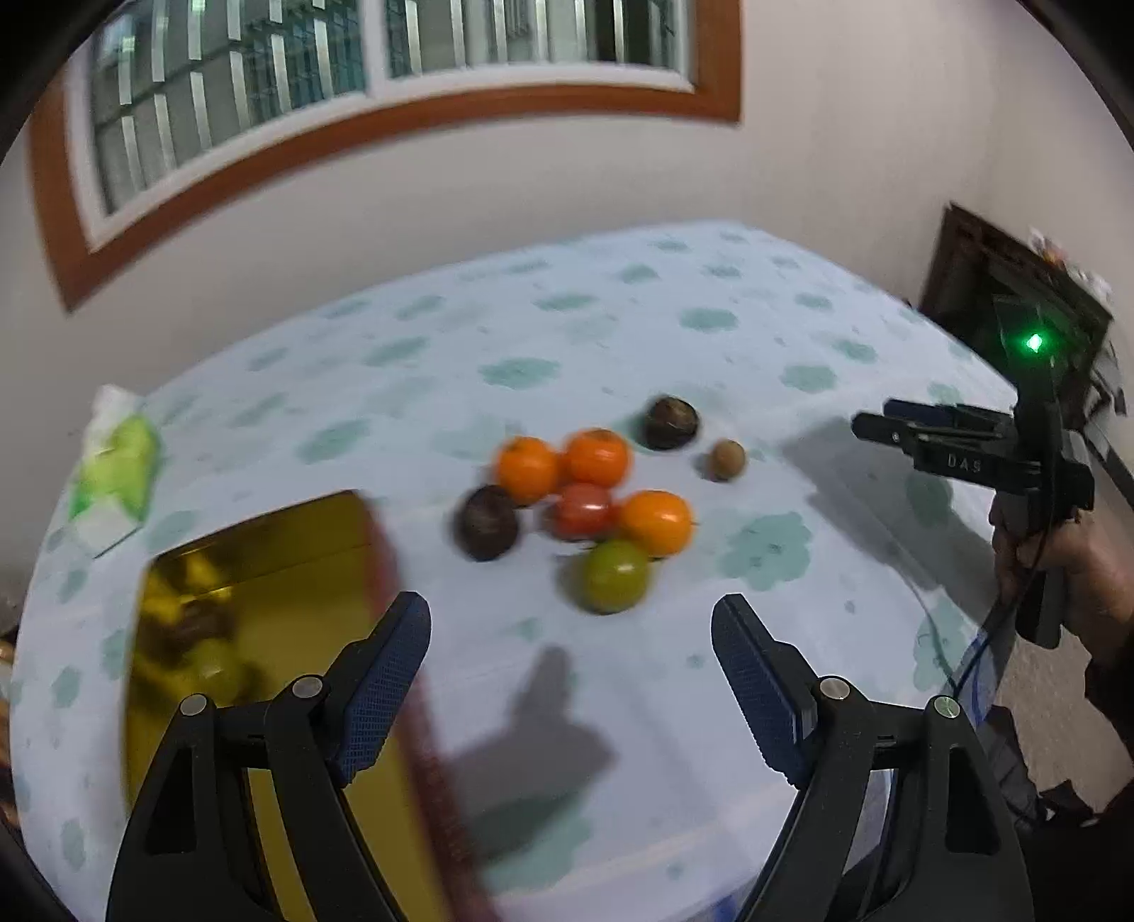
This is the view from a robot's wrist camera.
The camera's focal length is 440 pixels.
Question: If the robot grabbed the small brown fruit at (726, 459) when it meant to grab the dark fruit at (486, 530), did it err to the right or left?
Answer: right

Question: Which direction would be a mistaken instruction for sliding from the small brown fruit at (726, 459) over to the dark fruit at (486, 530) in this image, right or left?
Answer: right

